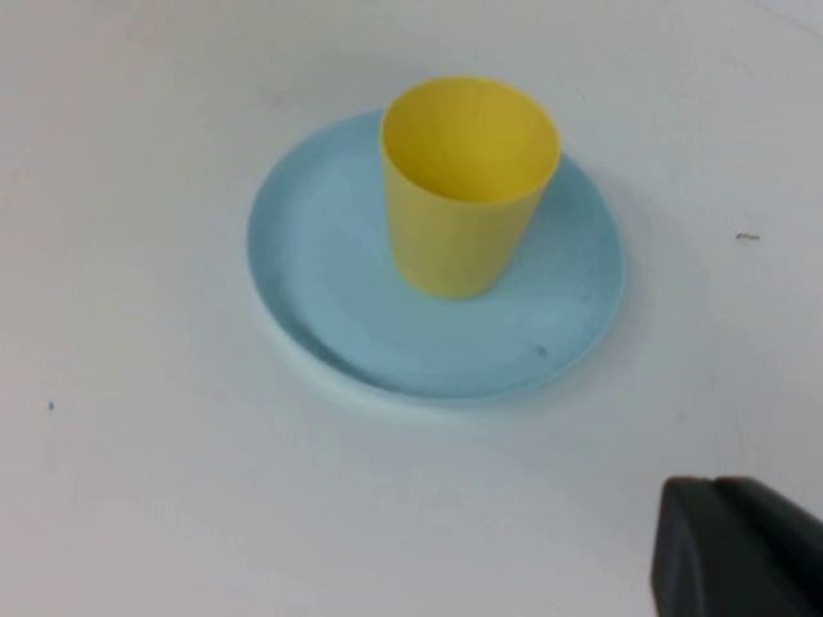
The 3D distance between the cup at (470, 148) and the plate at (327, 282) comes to 9.0 centimetres.
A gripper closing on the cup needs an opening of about 6.2 centimetres.
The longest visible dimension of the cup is 9.6 centimetres.
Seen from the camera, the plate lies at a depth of 36.5 centimetres.
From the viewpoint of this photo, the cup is 34.4 centimetres away.
